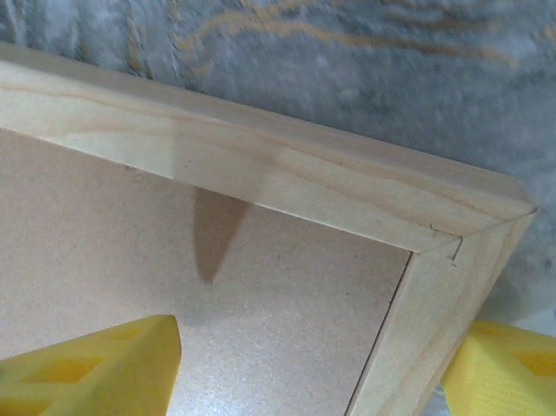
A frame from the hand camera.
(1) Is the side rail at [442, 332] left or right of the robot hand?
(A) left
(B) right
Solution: (B) right
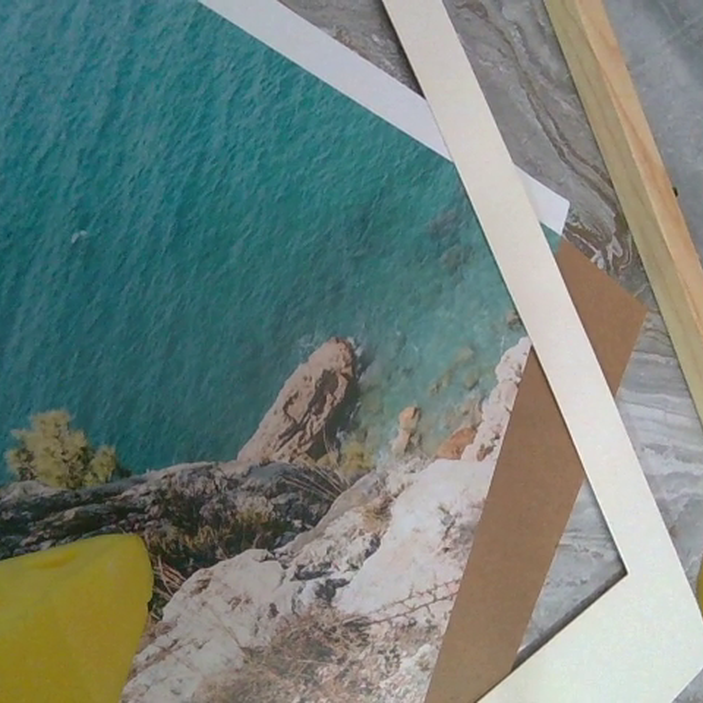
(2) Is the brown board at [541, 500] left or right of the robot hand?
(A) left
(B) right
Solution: (B) right
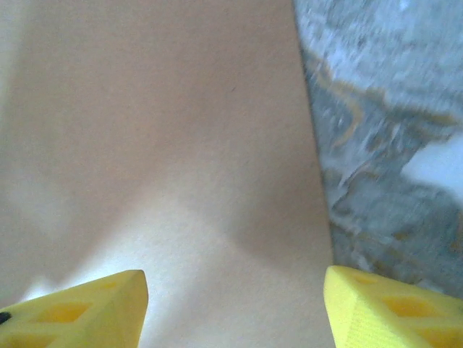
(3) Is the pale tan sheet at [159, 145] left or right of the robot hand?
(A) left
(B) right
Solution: (A) left
